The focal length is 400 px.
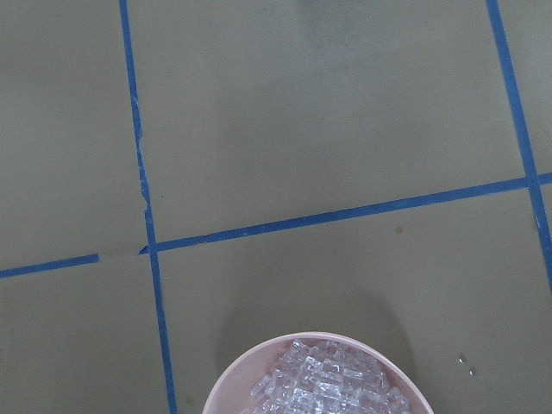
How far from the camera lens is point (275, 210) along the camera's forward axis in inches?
17.19

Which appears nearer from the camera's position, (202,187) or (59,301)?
(202,187)

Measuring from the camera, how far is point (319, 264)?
422mm

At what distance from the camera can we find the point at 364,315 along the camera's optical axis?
1.341ft

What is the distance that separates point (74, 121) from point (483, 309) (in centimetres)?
51.2

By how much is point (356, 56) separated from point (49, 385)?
0.530 metres

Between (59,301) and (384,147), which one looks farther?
(59,301)

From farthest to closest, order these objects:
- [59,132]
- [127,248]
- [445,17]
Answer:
[59,132] → [127,248] → [445,17]

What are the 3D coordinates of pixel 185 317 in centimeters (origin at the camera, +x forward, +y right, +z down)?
(45.3, -10.4, 12.7)

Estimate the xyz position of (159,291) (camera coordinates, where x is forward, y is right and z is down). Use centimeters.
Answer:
(46.2, -13.5, 9.9)

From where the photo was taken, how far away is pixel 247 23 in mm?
457

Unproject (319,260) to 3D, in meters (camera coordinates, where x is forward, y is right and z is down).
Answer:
(0.423, 0.045, 0.059)

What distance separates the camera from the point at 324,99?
432 millimetres

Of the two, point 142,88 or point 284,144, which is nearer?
point 284,144

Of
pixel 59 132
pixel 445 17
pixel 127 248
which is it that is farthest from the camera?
pixel 59 132

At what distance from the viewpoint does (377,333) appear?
1.328 ft

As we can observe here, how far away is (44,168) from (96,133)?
0.085 meters

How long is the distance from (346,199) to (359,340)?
0.145 m

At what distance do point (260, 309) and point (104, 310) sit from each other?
0.192 m

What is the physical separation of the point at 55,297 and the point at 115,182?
0.162m

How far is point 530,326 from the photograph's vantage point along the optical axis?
37.5cm

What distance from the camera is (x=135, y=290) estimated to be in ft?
1.538

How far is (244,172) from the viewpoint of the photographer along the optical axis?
44.7 centimetres
